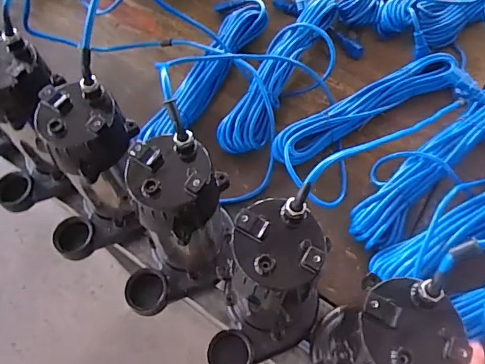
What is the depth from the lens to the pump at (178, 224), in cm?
51.0
